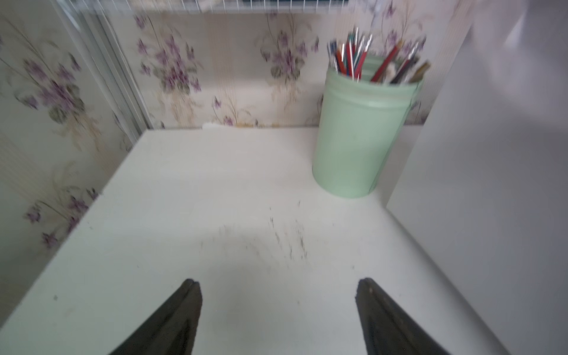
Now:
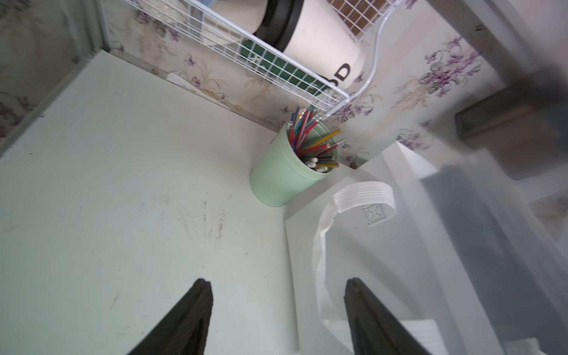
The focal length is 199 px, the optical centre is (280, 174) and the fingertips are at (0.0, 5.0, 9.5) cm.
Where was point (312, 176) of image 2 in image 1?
[399, 98]
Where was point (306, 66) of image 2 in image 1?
out of view
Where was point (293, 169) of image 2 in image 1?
[366, 105]
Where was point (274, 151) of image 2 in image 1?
[330, 106]
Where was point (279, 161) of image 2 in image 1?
[340, 112]
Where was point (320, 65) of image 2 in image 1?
out of view
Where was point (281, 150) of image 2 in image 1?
[337, 95]
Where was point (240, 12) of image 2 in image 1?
out of view
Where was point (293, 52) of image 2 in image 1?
out of view
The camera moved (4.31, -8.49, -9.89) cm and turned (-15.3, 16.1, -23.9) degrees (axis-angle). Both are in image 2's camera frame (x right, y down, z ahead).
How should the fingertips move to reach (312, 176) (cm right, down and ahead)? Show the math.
Same point in image 1: (399, 98)
Lens distortion: small
Corrected for the turn = (399, 98) rotated by (15.3, -16.1, 23.9) degrees = (371, 92)
Shift in y = 92 − 176 = -84 px
Pixels from centre = 92 − 174 = -82 px
Depth = (focal length × move down − pixels from centre × move ahead) ÷ shift = (199 × (-8.49) − (-82) × (-9.89)) ÷ (-84) = (-1689.51 − 810.98) ÷ (-84) = -2500.49 ÷ (-84) = 29.8 cm
Right of the camera = (x − centre x) × depth ÷ focal length = (312 − 280) × 29.8 ÷ 199 = 4.8 cm
Down from the camera = (y − centre y) × depth ÷ focal length = (176 − 174) × 29.8 ÷ 199 = 0.3 cm
From the fingertips = (right, down, depth) − fingertips = (4.8, 0.3, 29.8) − (0.0, 5.0, 9.5) = (4.8, -4.7, 20.3) cm
Is that point where the fingertips would close? no
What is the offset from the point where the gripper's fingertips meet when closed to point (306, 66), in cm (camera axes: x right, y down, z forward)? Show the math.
Same point in image 1: out of view, so can't triangulate
Estimated depth ≈ 22.6 cm
Right of the camera ≈ 3.0 cm
Down from the camera ≈ -11.5 cm
From the fingertips = (right, down, depth) − fingertips = (3.0, -11.5, 22.6) − (0.0, 5.0, 9.5) = (3.0, -16.5, 13.1) cm
Is that point where the fingertips would close? no
